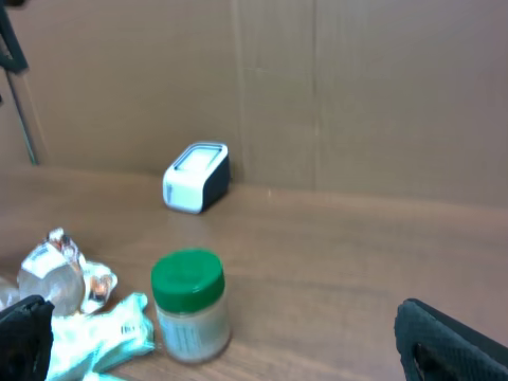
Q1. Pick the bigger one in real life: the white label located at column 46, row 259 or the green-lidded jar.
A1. green-lidded jar

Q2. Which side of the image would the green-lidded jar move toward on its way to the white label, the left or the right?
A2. left

